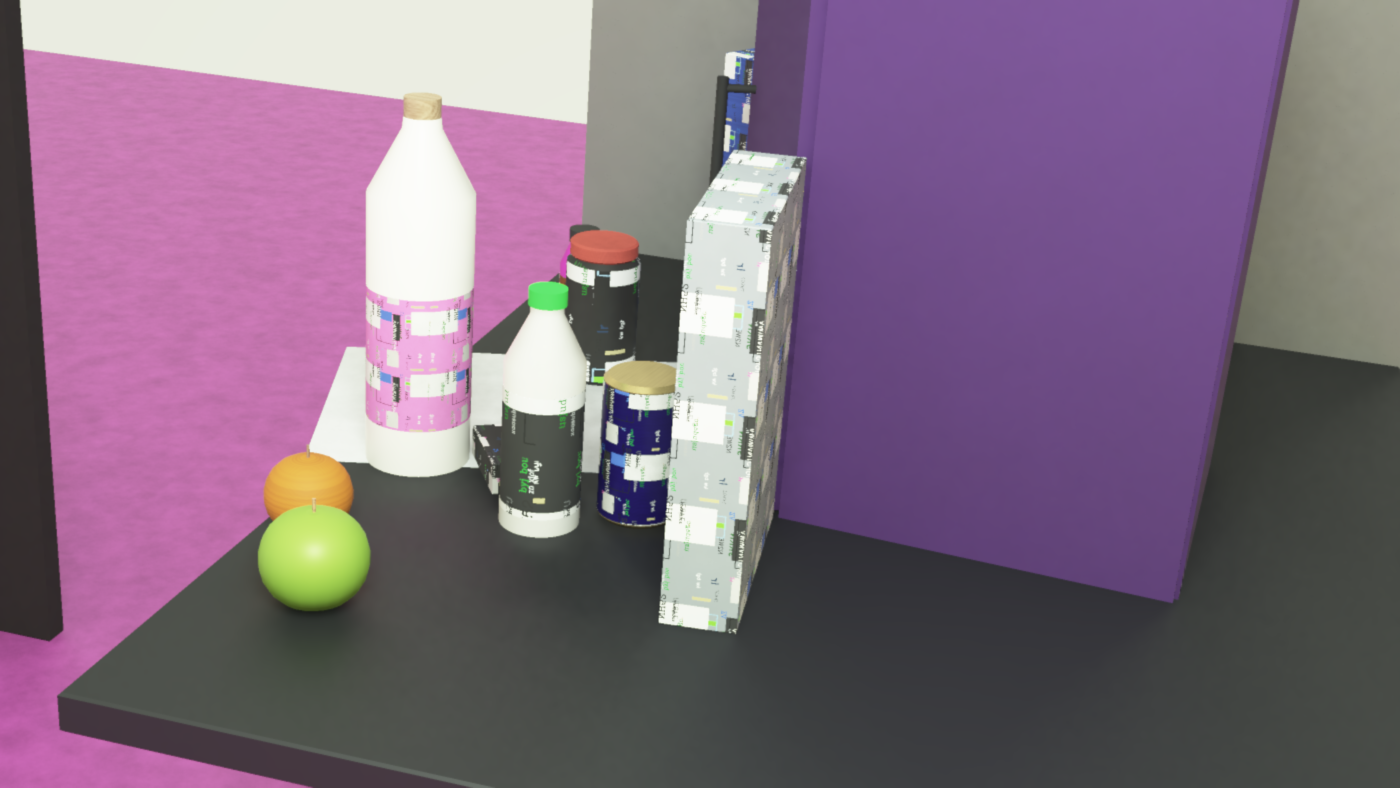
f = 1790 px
Q1. Point (344, 129) is further than the can at (636, 443) by how much?
A. 19.66 m
B. 40.60 m
C. 4.61 m
D. 9.52 m
A1. C

Q2. Depth to the jar at (603, 298), please.
A. 1.67 m
B. 2.56 m
C. 1.10 m
A2. A

Q3. how far apart point (626, 488) and the can at (636, 443)
A. 0.06 m
B. 0.04 m
C. 0.17 m
D. 0.10 m
A3. B

